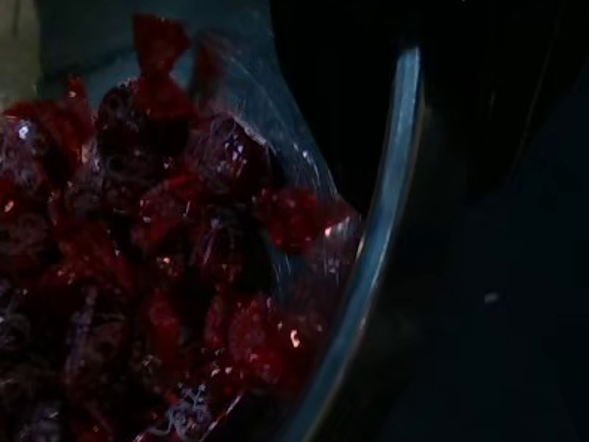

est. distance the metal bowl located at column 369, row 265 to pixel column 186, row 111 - 87 mm.
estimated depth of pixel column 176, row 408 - 126 mm.
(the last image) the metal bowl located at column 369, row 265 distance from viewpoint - 67 mm.
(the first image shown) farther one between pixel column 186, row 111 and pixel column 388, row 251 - Pixel column 186, row 111.
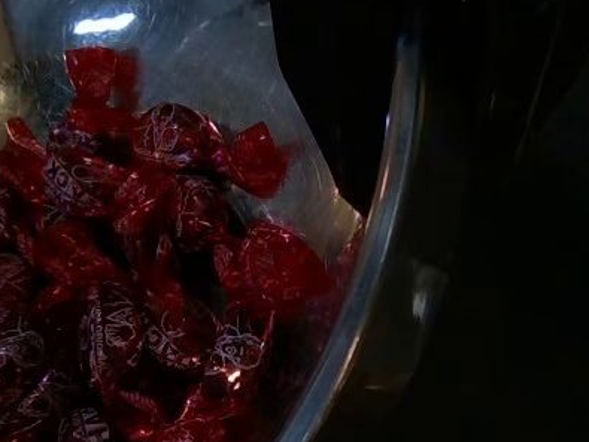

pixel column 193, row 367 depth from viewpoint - 141 mm.
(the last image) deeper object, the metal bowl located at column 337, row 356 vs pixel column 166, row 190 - Pixel column 166, row 190.
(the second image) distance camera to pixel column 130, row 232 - 152 mm.
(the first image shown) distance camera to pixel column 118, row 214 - 143 mm.
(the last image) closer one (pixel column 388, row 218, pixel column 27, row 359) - Pixel column 388, row 218.
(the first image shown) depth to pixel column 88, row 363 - 139 mm.
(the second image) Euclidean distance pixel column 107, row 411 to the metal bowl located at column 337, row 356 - 98 mm.
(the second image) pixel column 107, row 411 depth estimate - 149 mm.
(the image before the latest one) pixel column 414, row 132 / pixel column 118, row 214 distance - 94 mm.
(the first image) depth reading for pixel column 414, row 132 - 67 mm.
